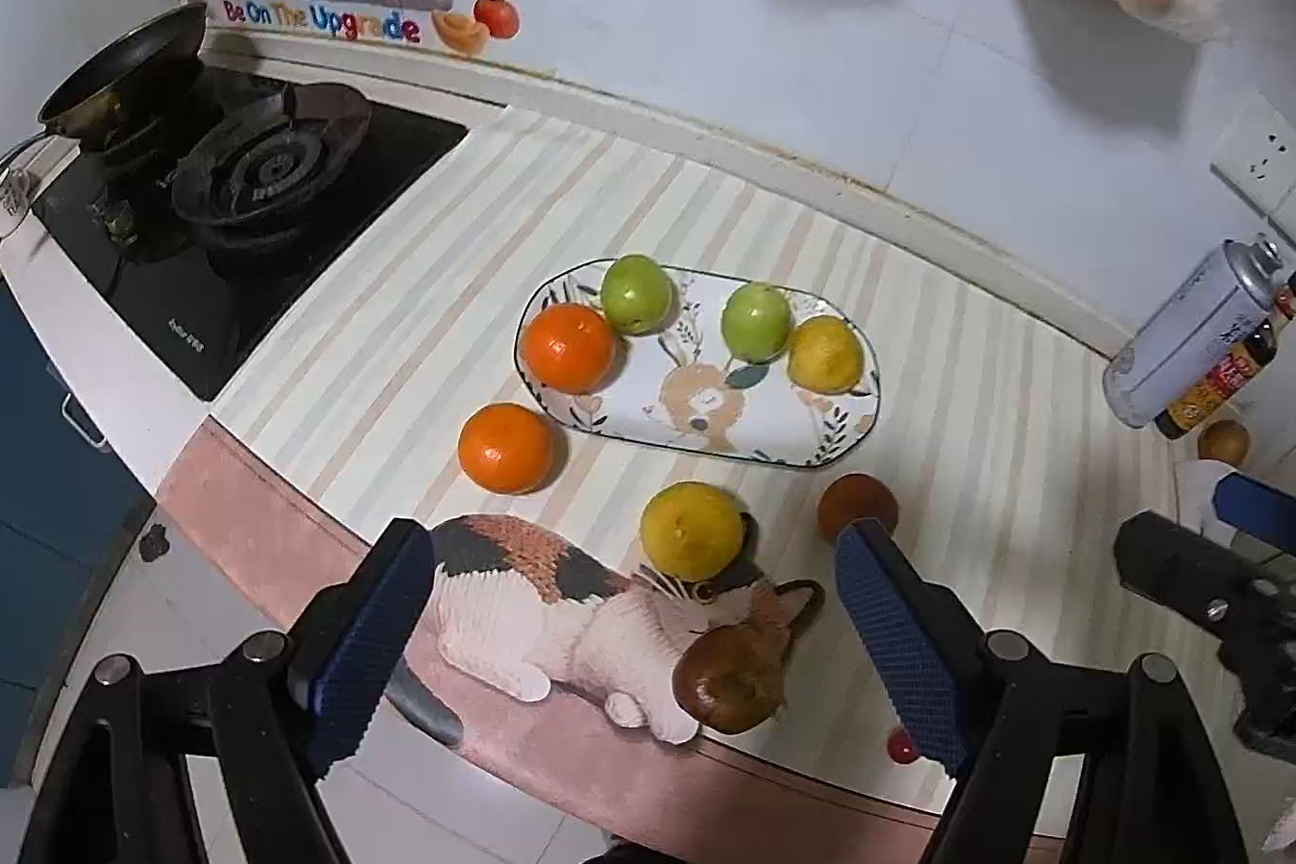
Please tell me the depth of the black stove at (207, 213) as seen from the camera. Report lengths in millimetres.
481 mm
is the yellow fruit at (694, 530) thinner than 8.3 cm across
yep
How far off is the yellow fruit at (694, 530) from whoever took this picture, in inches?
12.9 in
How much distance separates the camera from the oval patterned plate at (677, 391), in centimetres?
43.1 cm
